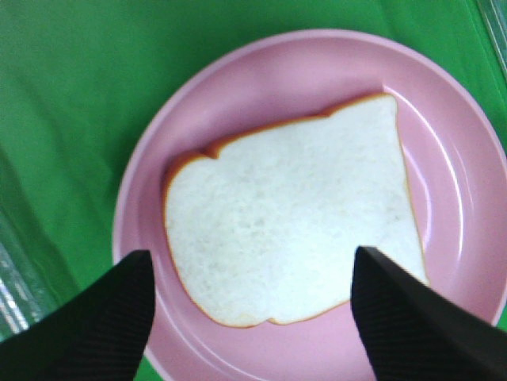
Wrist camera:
Prompt: Report fingertip-to-plate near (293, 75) range.
(A) 56 mm (B) 116 mm
Response: (B) 116 mm

Prompt: What's the sideways correction so the jaws line up with the bread?
Response: Right by 11 mm.

Prompt: How far does the arm still need to advance before the fingertips are even with the bread?
(A) 121 mm (B) 76 mm
Response: (B) 76 mm

